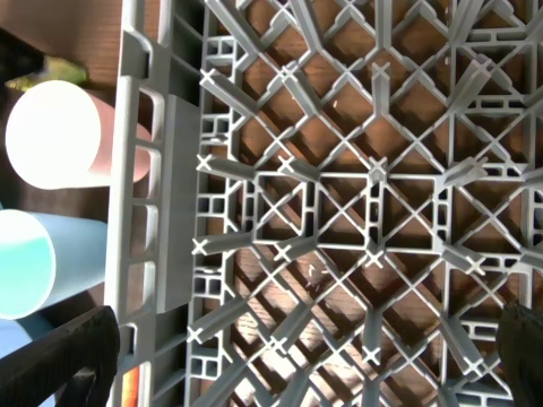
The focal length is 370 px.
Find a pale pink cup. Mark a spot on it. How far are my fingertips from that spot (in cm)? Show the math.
Where the fingertips would meet: at (310, 336), depth ≈ 9.5 cm
Pale pink cup: at (59, 130), depth ≈ 25.6 cm
Forward = object depth − fingertip depth = 25.6 − 9.5 = 16.1 cm
Right of the fingertips ≈ -17.7 cm
Down from the fingertips ≈ -8.5 cm
Total distance = √(forward² + right² + down²) = √(16.1² + (-17.7)² + (-8.5)²) = 25.4 cm
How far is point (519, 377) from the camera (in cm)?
8.0
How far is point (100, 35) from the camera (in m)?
0.35
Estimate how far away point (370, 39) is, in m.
0.29
